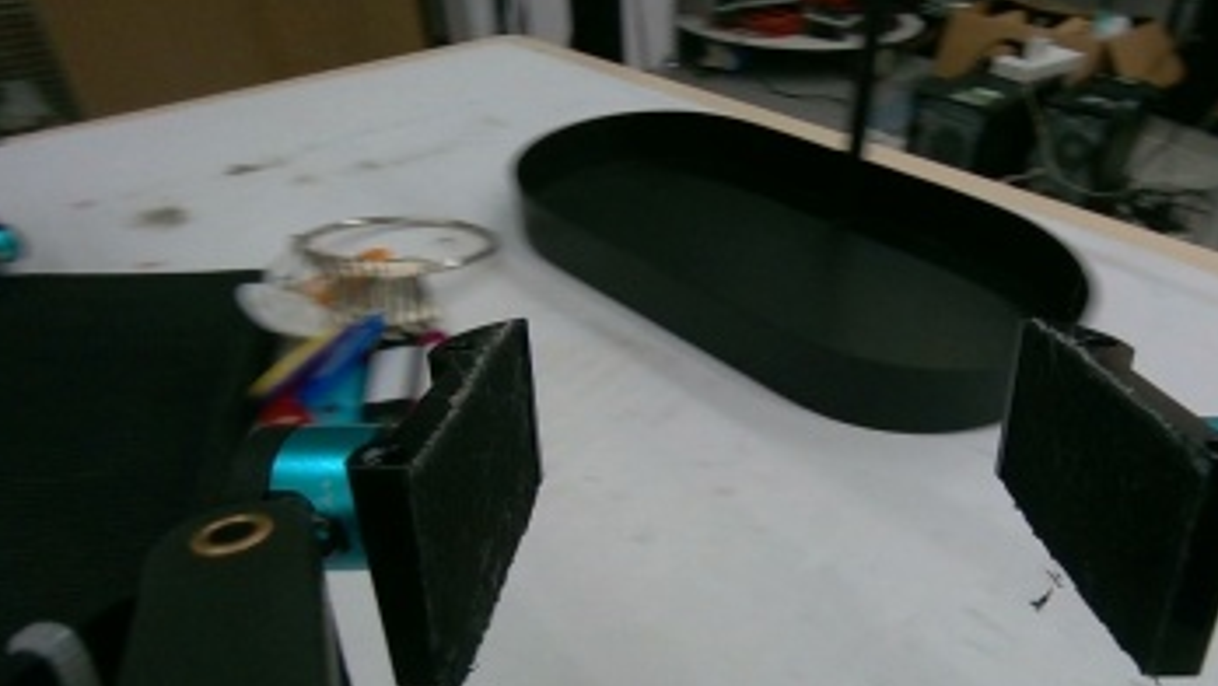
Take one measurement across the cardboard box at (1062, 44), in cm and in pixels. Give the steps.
Physical size: about 68.7 cm
Opposite edges: (944, 38), (1174, 50)
Apparent size = sqrt((1174 - 944)^2 + (50 - 38)^2) = 230 px
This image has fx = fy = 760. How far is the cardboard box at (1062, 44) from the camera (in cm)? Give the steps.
Distance from the camera = focal length * physical size / apparent size = 760 * 68.7 / 230 = 227.0 cm
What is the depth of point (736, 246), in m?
0.384
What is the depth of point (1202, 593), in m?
0.076
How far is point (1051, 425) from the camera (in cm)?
9.9
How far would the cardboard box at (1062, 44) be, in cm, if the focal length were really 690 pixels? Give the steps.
Distance from the camera = focal length * physical size / apparent size = 690 * 68.7 / 230 = 206.1 cm
